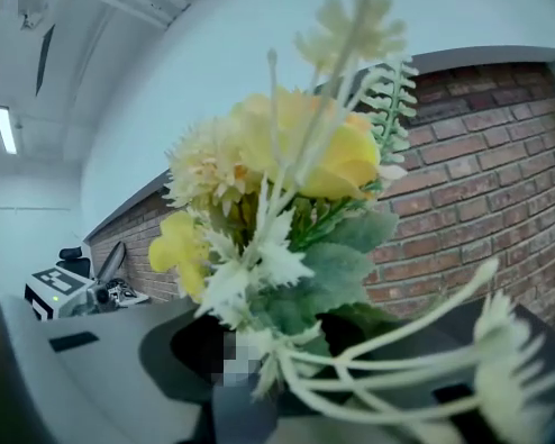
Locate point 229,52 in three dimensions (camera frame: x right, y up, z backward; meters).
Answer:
(-0.163, 0.630, -0.436)

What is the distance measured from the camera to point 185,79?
1.751 feet

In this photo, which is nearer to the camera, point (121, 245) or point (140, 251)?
point (140, 251)

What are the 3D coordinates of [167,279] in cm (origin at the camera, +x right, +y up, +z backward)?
(-65.1, -36.0, -88.1)

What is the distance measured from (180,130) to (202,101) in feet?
0.500

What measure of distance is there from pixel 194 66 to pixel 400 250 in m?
1.031

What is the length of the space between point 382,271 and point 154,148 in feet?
3.393

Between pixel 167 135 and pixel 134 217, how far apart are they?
2.818ft

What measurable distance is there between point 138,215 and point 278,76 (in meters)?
1.263

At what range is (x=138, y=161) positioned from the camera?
71.8 centimetres

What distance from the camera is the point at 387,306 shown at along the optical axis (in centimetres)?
44.6

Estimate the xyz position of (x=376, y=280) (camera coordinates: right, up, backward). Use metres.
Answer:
(0.291, -0.172, -0.457)

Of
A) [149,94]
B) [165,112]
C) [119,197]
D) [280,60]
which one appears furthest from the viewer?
[119,197]

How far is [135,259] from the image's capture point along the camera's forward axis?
3.565 feet

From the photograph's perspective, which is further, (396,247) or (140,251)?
(140,251)

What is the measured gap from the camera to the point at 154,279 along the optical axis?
96.2cm

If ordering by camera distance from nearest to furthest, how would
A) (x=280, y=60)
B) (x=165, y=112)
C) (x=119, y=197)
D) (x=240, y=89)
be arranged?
(x=280, y=60)
(x=240, y=89)
(x=165, y=112)
(x=119, y=197)

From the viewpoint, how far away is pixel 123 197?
841 mm

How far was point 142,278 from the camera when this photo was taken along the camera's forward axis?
1054 mm

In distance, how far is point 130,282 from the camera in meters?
1.172

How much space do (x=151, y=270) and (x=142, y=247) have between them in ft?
0.632

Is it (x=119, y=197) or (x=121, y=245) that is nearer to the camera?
(x=119, y=197)

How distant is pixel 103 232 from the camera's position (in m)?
1.543
